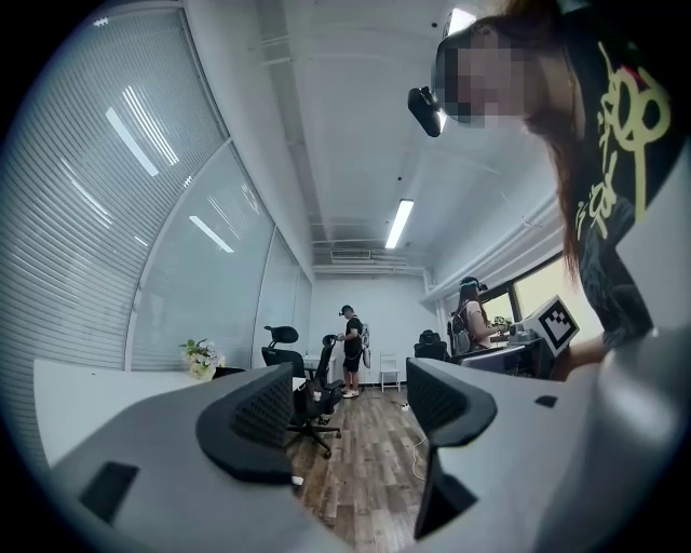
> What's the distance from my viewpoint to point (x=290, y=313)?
Close to 2.4 meters.
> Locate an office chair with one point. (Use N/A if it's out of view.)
(x=316, y=416)
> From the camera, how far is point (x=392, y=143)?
1.8 meters.
